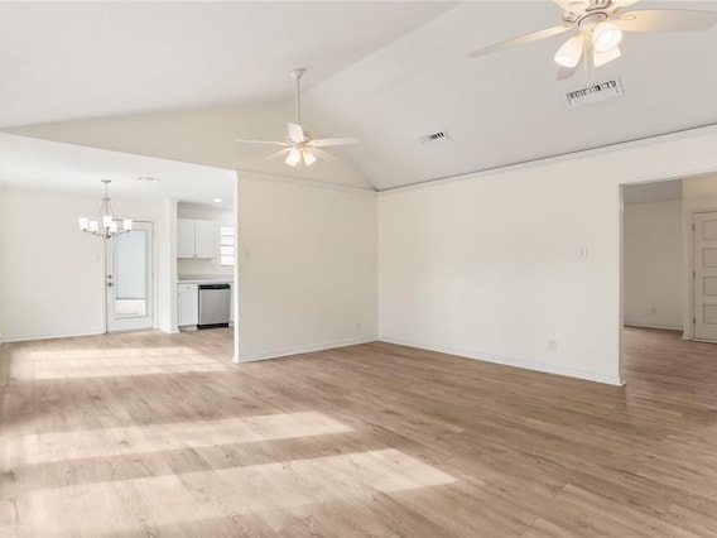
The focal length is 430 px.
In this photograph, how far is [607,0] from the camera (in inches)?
81.2

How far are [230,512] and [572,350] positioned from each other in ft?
13.4

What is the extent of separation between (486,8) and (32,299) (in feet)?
25.2

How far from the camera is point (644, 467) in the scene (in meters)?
2.70

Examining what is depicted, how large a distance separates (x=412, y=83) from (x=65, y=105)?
3.31m

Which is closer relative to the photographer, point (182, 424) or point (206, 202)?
point (182, 424)

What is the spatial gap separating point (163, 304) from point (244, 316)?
136 inches

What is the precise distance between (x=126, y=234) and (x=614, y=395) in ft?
26.3

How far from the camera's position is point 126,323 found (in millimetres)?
7876

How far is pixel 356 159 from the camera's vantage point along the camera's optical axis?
6.59 meters

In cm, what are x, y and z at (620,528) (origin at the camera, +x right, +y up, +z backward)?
(125, -124, -209)

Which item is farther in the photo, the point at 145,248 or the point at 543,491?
the point at 145,248

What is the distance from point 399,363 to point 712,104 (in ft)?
13.3

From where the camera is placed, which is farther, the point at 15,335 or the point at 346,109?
the point at 15,335

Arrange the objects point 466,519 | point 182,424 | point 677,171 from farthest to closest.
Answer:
point 677,171
point 182,424
point 466,519

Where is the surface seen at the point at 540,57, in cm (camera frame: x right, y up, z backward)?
(159, 185, -380)

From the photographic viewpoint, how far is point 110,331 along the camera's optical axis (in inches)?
301

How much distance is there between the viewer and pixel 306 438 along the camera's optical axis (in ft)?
10.3

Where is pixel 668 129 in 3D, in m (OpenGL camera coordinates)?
(2.94, 1.33, -4.17)

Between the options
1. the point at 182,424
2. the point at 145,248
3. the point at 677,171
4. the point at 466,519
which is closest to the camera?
the point at 466,519

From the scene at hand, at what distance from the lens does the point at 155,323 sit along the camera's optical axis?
27.1ft

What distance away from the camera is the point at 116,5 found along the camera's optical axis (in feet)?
7.36

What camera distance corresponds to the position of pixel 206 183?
20.8 feet
